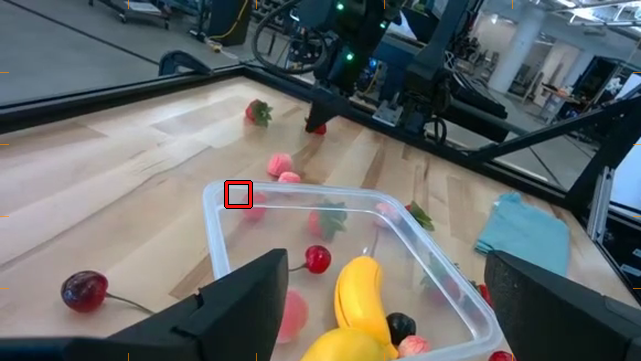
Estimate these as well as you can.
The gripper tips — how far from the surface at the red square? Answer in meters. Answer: 0.184 metres
